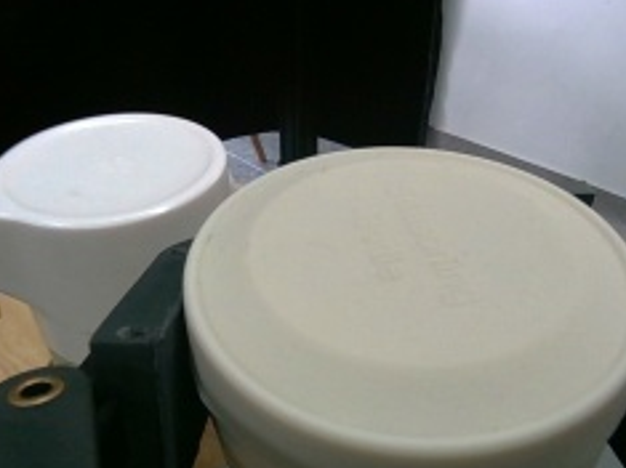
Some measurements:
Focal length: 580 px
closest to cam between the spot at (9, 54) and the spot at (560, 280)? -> The spot at (560, 280)
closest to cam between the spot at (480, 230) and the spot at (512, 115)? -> The spot at (480, 230)
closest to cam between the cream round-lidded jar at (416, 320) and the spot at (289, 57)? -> The cream round-lidded jar at (416, 320)
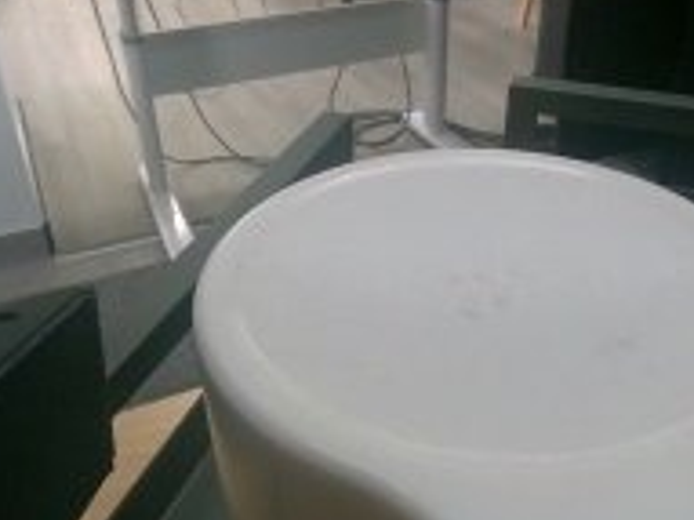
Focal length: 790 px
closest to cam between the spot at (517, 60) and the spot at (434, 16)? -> The spot at (434, 16)
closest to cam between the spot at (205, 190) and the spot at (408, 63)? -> The spot at (205, 190)
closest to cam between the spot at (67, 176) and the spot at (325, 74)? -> The spot at (67, 176)
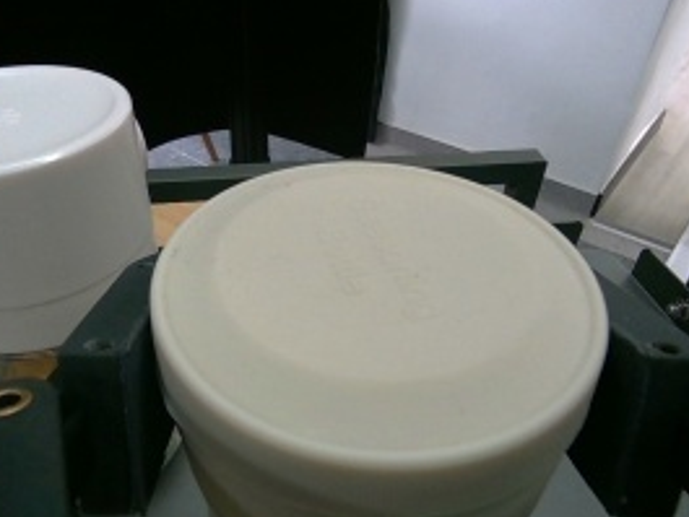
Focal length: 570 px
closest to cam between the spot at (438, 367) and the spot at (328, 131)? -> The spot at (438, 367)
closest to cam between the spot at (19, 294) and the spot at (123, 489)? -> The spot at (123, 489)
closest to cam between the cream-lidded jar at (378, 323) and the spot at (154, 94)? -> The cream-lidded jar at (378, 323)
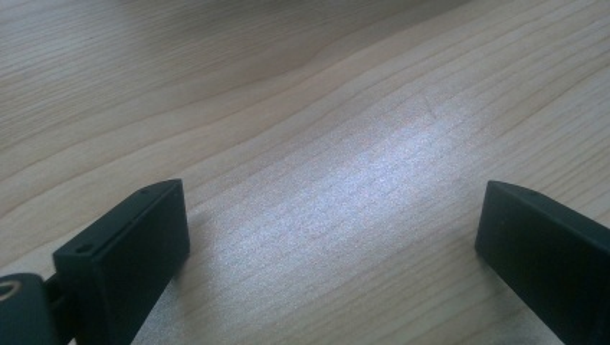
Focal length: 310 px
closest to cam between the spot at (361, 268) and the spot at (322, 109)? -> The spot at (361, 268)
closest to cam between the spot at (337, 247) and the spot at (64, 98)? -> The spot at (337, 247)
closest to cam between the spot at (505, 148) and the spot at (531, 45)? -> The spot at (505, 148)
